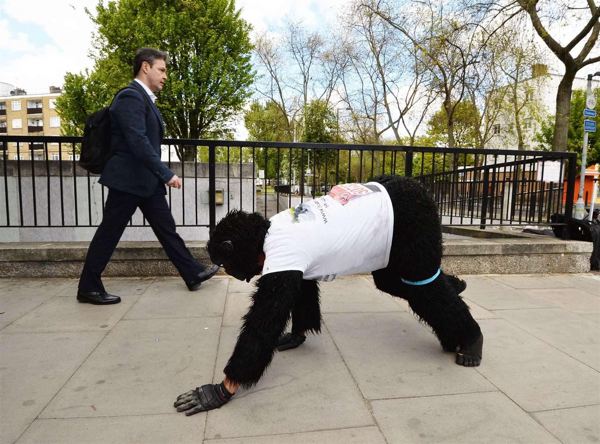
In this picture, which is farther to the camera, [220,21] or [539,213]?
[220,21]

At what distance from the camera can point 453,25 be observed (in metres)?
12.3

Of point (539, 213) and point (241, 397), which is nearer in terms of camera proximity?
point (241, 397)

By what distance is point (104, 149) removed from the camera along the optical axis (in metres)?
3.29

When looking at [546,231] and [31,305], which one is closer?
[31,305]

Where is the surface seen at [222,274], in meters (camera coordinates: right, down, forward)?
(-0.88, 0.60, 4.48)

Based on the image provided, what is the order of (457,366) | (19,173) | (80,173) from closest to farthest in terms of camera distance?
(457,366) → (19,173) → (80,173)

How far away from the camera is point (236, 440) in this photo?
168 centimetres

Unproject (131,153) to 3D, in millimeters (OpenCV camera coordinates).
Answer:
(-1423, -582, 3312)

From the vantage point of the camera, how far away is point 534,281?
4.48m

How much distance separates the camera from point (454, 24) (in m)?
12.2

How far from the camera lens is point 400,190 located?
7.30ft

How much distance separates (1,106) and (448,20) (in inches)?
3411

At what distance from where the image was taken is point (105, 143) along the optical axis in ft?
10.8

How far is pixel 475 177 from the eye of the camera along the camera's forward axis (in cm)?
637

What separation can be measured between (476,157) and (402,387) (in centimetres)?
408

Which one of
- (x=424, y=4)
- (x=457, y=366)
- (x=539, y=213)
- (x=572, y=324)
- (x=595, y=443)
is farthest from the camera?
(x=424, y=4)

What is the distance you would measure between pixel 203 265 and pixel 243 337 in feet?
7.57

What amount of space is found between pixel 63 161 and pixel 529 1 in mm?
11224

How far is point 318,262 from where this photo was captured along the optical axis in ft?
6.54

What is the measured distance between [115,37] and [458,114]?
1914cm

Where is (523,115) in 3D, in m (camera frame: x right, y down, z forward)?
(12.78, -6.09, 22.47)

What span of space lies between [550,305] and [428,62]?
578 inches
